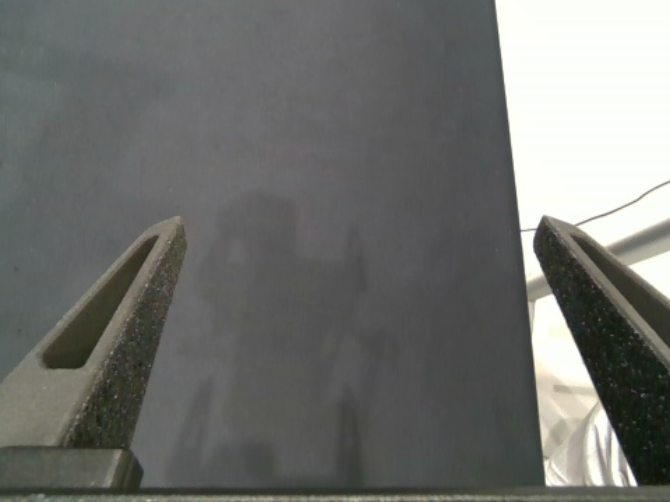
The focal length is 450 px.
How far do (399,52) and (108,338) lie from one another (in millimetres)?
457

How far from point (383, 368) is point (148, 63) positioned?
0.331 m

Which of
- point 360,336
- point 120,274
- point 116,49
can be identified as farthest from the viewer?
point 116,49

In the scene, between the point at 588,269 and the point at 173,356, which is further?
the point at 173,356

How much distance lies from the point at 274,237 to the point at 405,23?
288 mm

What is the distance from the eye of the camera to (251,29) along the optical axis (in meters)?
0.434

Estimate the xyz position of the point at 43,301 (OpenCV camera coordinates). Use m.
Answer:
(-0.205, 0.036, 0.309)

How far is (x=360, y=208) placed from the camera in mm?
393

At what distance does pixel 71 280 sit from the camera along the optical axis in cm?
31.8

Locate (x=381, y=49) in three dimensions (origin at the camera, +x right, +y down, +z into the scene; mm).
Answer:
(47, -205, 463)

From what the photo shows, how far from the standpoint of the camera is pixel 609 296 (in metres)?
0.093

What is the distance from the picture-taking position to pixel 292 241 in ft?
1.208

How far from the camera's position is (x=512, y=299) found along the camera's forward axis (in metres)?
0.396

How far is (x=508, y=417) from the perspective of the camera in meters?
0.359

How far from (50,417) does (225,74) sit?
0.396 meters

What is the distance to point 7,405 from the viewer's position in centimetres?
6.7

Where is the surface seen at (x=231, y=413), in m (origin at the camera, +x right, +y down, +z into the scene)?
(-0.073, 0.114, 0.314)

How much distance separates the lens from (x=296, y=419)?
0.323 meters

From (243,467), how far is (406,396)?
129 mm

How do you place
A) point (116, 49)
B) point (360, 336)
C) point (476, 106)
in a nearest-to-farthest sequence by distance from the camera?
point (360, 336) < point (116, 49) < point (476, 106)

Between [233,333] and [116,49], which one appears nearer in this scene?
[233,333]

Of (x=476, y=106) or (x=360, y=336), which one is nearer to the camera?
(x=360, y=336)

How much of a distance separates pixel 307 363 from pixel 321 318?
0.117ft
